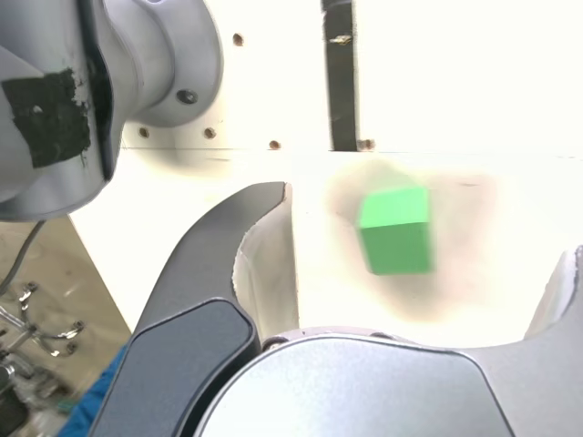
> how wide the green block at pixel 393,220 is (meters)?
0.040
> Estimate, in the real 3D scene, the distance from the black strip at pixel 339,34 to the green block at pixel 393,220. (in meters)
0.113
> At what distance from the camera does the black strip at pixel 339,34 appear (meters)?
0.199
